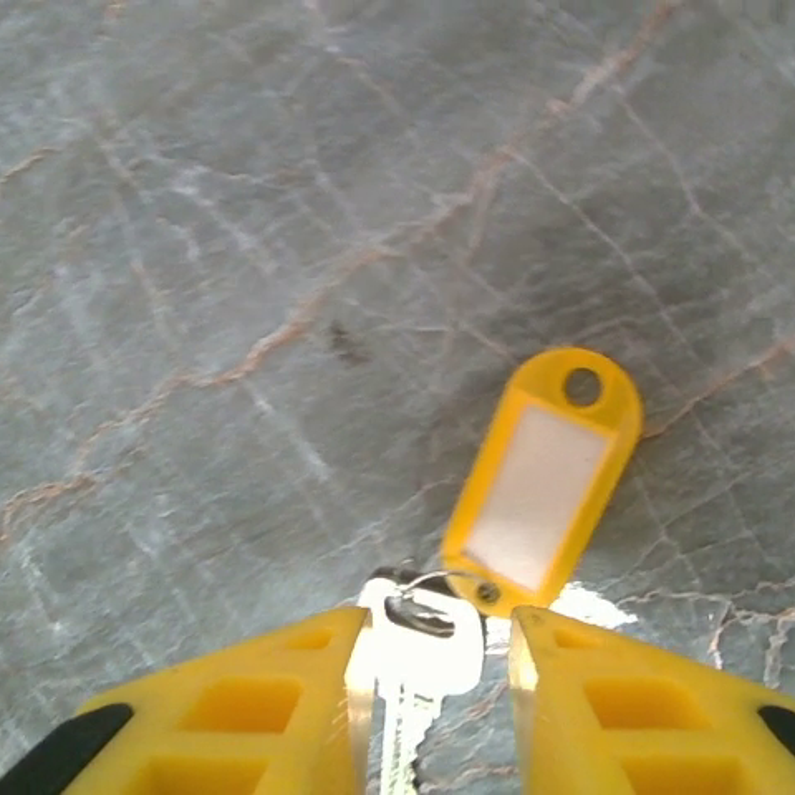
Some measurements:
<question>Would the key tag at 568,421 have to move leftward in the picture to reach its centre?
A. yes
B. no</question>
<answer>A</answer>
<question>Which direction, right or left, would you tug the key tag at 568,421 to get it farther from the middle of the image?
A. right
B. left</question>
<answer>A</answer>
